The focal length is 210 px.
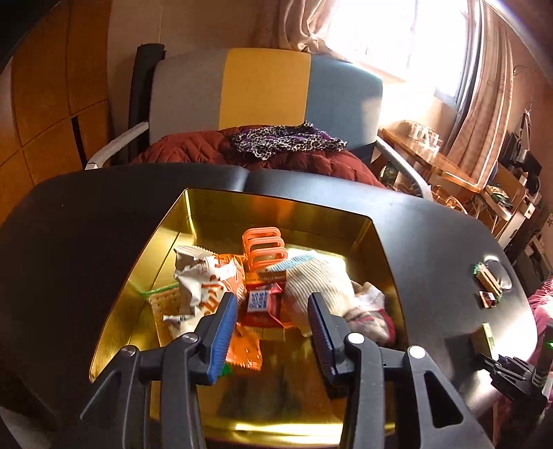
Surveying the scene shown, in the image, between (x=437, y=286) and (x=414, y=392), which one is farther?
(x=437, y=286)

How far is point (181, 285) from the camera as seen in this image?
161 mm

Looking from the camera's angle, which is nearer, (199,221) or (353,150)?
(199,221)

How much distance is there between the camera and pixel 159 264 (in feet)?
0.78

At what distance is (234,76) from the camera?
722 mm

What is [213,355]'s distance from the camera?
2.88 inches

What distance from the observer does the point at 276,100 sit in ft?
2.57

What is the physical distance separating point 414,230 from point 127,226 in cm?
55.6

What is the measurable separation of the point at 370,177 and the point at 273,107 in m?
0.53

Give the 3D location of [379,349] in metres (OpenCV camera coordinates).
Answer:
(0.041, 0.042, 0.066)

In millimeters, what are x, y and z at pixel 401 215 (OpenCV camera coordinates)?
(287, -57, 409)

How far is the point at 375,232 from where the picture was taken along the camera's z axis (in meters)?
0.27

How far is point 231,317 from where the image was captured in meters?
0.10

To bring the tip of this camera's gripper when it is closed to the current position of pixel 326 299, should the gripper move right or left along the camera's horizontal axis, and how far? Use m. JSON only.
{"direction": "right", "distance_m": 0.042}

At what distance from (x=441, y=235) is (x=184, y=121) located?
1.07m

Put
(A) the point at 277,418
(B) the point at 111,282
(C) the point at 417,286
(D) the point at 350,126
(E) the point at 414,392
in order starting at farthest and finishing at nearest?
(D) the point at 350,126
(C) the point at 417,286
(B) the point at 111,282
(A) the point at 277,418
(E) the point at 414,392

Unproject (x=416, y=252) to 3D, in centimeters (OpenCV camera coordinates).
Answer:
(27.2, 2.1, 33.2)

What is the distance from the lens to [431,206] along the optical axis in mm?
478

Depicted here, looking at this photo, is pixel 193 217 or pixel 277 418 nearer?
pixel 277 418

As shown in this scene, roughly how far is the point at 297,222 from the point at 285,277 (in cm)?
14.4

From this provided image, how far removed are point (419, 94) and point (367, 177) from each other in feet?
3.53

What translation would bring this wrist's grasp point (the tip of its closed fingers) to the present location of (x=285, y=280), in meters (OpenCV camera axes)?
(0.012, -0.001, 0.049)

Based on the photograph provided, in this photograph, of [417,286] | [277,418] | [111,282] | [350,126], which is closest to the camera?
[277,418]

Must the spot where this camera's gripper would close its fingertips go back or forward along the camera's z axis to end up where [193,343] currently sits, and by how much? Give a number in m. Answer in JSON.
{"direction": "back", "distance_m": 0.057}

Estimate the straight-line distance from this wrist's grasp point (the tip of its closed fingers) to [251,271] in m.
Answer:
0.07

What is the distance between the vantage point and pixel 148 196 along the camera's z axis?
0.36 metres

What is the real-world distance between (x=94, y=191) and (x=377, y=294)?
0.59 m
